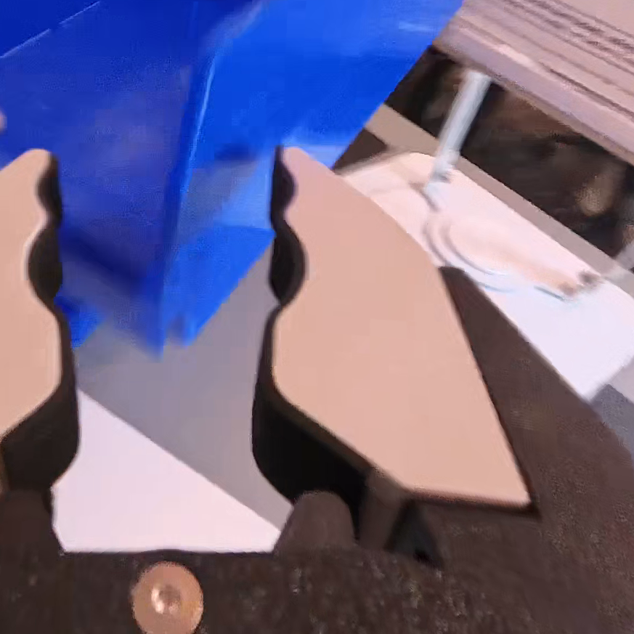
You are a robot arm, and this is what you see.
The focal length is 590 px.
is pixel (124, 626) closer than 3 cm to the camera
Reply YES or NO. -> NO.
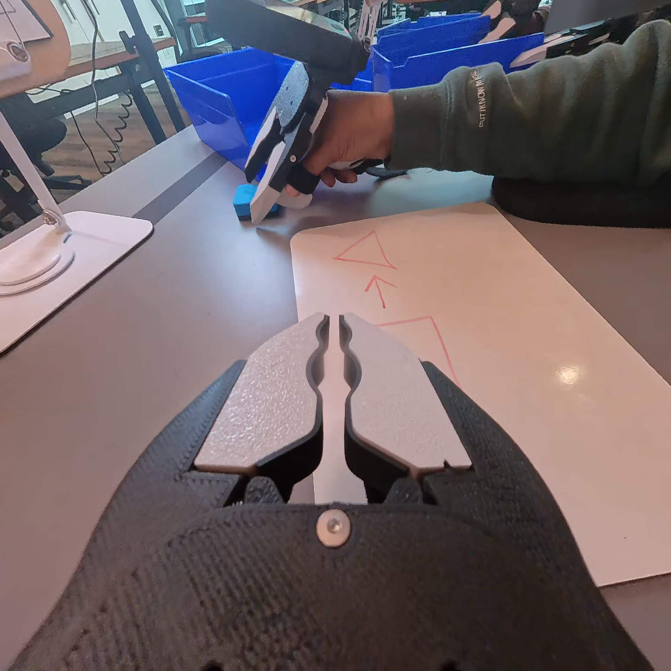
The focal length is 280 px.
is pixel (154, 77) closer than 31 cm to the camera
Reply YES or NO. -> NO.
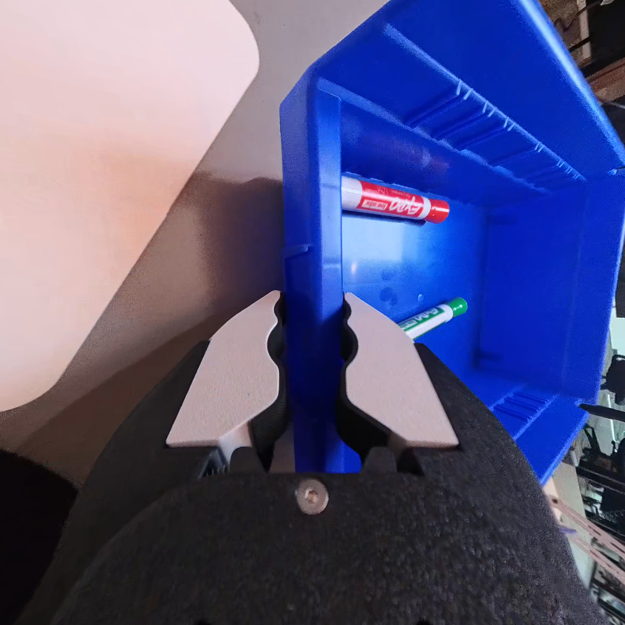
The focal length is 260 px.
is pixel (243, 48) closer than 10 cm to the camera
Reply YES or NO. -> NO.
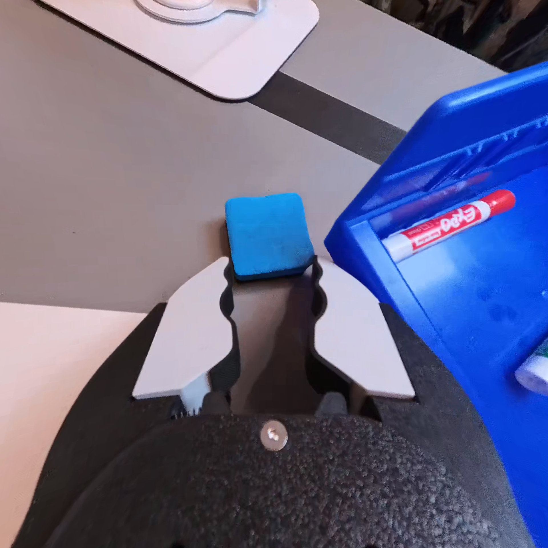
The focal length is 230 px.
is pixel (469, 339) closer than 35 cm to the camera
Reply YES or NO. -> YES.
